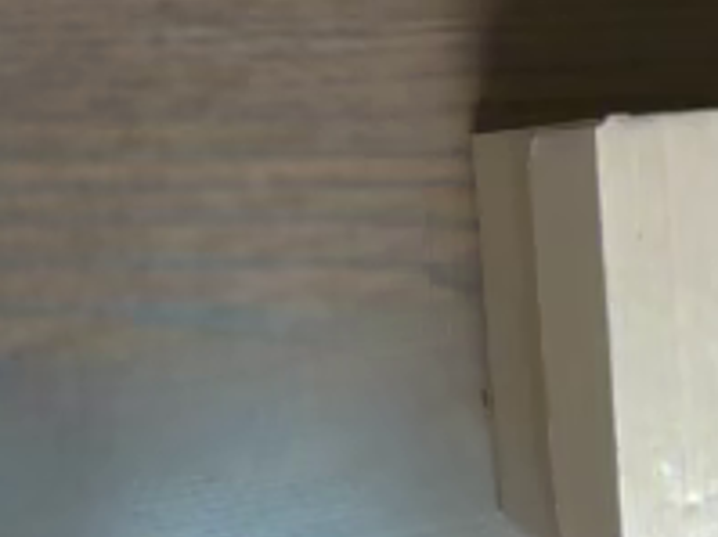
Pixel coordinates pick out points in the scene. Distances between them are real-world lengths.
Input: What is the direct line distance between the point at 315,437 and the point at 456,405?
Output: 5.1 centimetres
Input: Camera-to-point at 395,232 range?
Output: 39.7 centimetres
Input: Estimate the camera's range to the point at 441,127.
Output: 39.9 centimetres
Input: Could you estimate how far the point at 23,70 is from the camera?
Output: 36.6 centimetres
